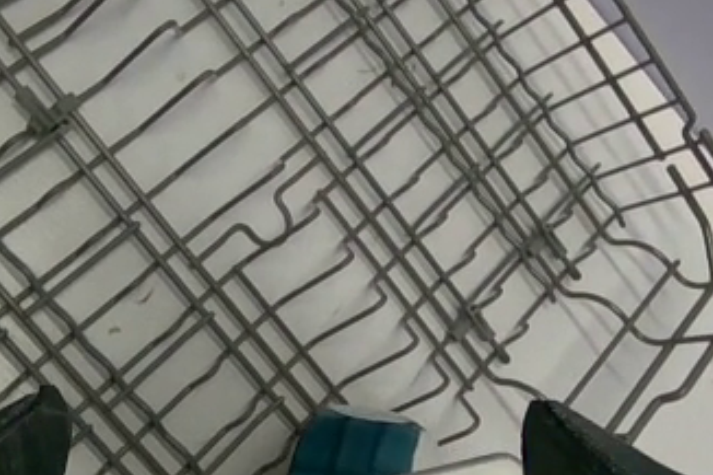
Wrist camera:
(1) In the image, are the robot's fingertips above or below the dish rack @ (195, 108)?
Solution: below
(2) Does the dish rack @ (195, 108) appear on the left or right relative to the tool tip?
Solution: left
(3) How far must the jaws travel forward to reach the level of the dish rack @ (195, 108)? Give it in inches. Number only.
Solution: 11.5
